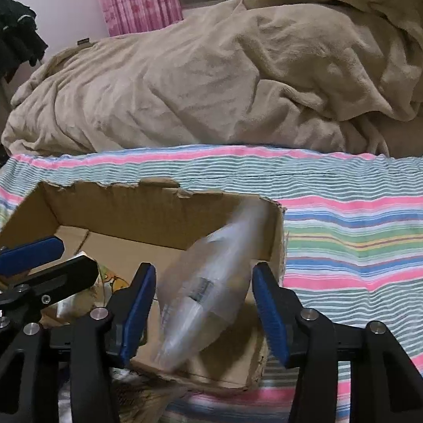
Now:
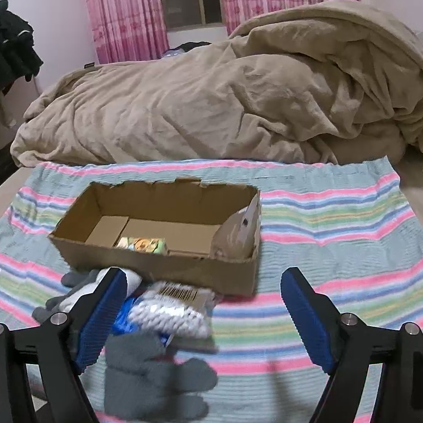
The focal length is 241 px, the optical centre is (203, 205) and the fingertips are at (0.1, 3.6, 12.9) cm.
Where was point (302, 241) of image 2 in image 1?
[345, 286]
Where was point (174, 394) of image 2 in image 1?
out of view
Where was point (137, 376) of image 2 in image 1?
out of view
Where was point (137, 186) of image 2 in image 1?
[90, 190]
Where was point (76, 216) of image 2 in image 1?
[22, 226]
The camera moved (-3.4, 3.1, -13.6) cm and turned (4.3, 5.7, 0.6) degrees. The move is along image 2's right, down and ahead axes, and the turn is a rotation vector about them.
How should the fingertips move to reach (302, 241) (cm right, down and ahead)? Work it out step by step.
Match in image 1: (345, 286)
Lens distortion: too large to triangulate
Depth by eye: about 31.5 cm
Right of the camera: about 13.9 cm
Down from the camera: about 5.0 cm
From the fingertips = (right, down, depth) - fingertips = (13.9, 5.0, 31.5) - (0.1, 3.6, 12.9) = (13.8, 1.4, 18.6) cm
Would closing now pinch that exact spot? no
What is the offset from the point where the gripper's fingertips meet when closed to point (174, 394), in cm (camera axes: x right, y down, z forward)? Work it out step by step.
Match in image 1: out of view, so can't triangulate
Depth by eye: about 17.5 cm
Right of the camera: about -2.7 cm
Down from the camera: about 17.9 cm
From the fingertips = (right, down, depth) - fingertips = (-2.7, 17.9, 17.5) - (0.1, 3.6, 12.9) = (-2.8, 14.3, 4.6) cm
Would closing now pinch that exact spot? no
